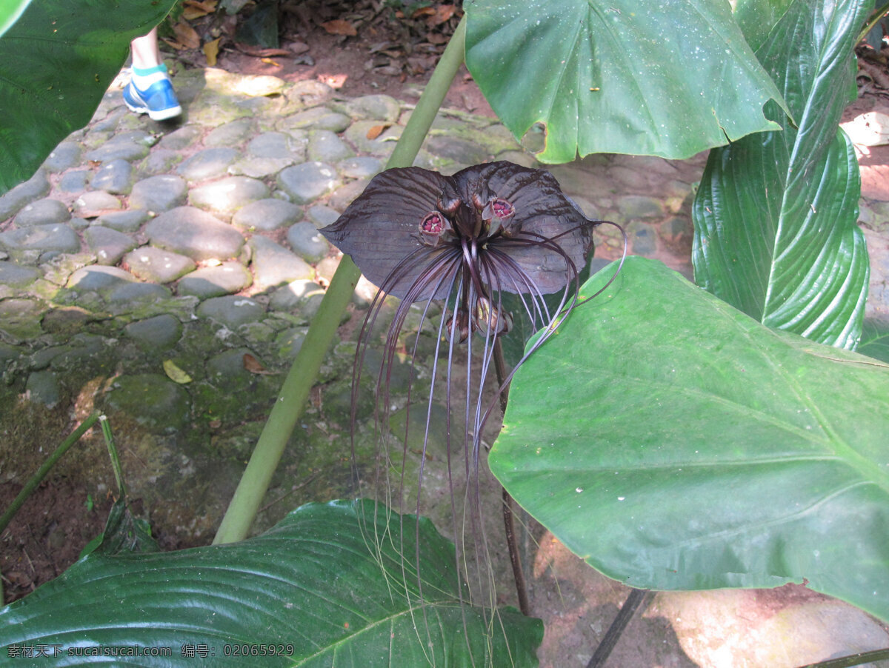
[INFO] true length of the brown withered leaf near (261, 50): 27.7 centimeters.
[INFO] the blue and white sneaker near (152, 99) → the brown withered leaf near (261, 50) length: 84.1 centimeters.
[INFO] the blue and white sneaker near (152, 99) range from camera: 303.0 centimeters.
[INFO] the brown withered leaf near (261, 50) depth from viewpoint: 369.9 centimeters.
